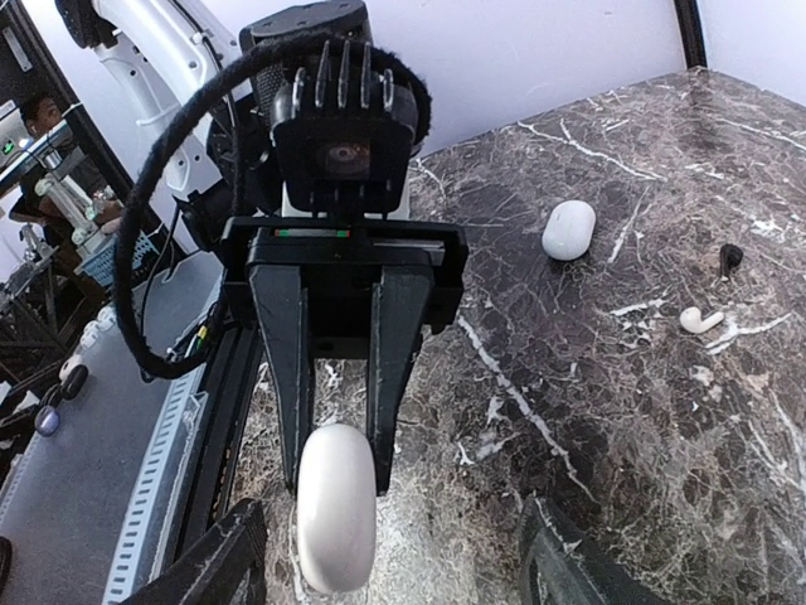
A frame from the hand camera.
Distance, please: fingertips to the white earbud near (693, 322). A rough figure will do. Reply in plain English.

I estimate 23 cm.

